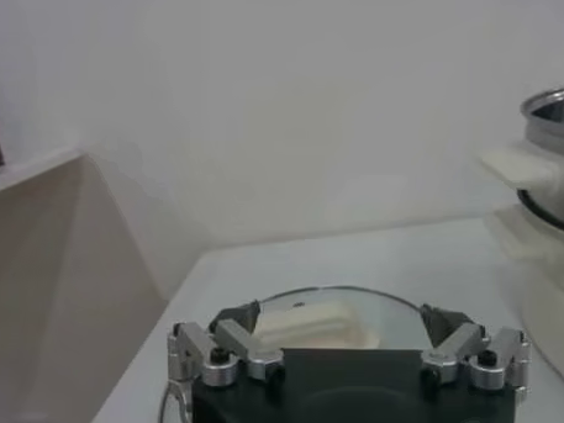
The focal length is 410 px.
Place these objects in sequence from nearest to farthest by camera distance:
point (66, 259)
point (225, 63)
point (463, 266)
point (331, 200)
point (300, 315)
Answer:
point (300, 315), point (463, 266), point (225, 63), point (331, 200), point (66, 259)

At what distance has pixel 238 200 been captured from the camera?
0.68 metres

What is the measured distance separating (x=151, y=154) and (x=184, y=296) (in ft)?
0.78

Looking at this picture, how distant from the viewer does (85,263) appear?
2.539 feet

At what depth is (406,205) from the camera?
63.0 centimetres

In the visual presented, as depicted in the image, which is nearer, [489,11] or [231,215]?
[489,11]

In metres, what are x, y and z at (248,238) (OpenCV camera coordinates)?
(-0.054, 0.046, 0.697)

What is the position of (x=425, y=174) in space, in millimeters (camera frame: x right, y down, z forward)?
(221, -57, 608)

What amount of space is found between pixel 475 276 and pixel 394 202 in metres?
0.19

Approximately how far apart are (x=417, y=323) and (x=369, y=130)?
0.985 feet

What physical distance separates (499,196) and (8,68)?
30.54 inches

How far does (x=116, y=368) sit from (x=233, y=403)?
2.754 feet

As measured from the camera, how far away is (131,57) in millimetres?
617

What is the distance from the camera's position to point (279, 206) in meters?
0.67

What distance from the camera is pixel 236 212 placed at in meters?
0.68

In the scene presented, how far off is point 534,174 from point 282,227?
1.527 ft

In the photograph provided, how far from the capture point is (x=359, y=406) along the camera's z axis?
12.7 centimetres

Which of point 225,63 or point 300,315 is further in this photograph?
point 225,63

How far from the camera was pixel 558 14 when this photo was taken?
19.55 inches

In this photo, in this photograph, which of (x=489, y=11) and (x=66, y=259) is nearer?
(x=489, y=11)

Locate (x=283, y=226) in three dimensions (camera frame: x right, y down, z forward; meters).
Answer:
(0.004, 0.025, 0.679)

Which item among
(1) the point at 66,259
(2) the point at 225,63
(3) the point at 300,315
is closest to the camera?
(3) the point at 300,315

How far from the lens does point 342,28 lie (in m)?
0.55
